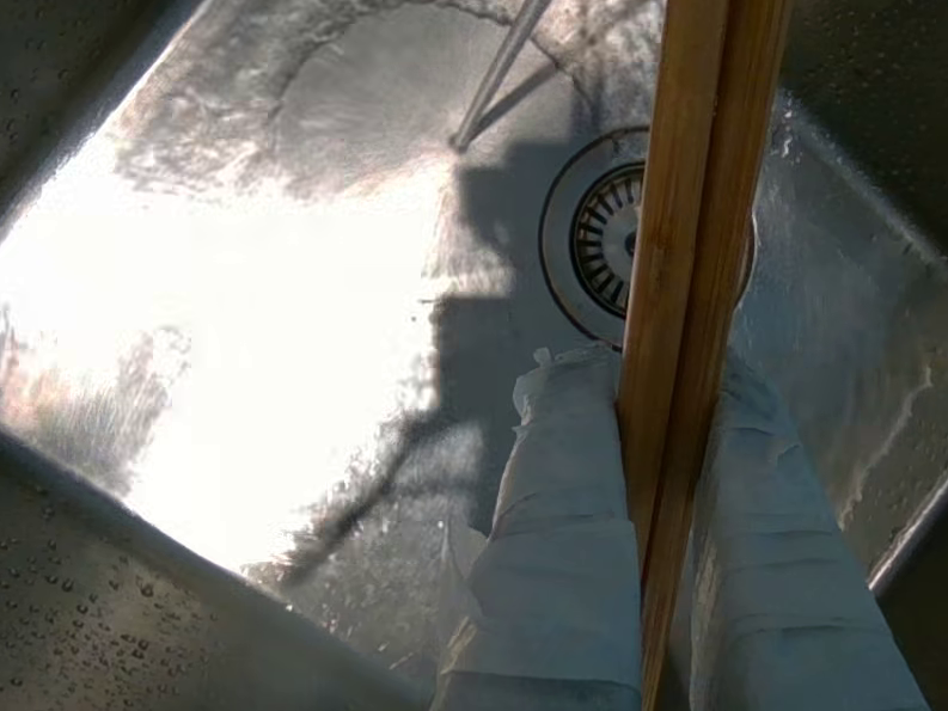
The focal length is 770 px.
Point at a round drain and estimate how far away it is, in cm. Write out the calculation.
Position in the image: (592, 204)
Endpoints: (578, 325), (599, 139)
Apparent span = √((599 - 578)² + (325 - 139)²) = 187 px
True span ≈ 9.6 cm
Depth = focal length · true span / apparent span = 770 · 9.6 / 187 = 39.5 cm
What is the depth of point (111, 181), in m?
0.343
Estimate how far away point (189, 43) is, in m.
0.343
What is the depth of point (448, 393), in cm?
39.2
